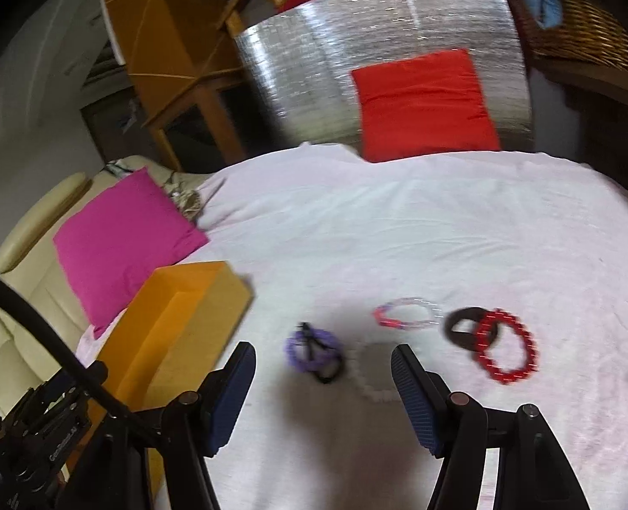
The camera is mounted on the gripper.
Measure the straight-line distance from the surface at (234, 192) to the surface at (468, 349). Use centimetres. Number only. 62.3
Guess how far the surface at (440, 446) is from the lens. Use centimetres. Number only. 5.5
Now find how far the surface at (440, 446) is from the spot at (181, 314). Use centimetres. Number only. 39.3
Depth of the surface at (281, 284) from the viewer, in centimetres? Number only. 33.4
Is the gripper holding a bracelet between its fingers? No, it's holding nothing.
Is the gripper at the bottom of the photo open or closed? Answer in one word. Open
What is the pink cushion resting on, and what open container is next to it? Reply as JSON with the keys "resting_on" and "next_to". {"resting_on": "cream sofa", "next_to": "orange-yellow box"}
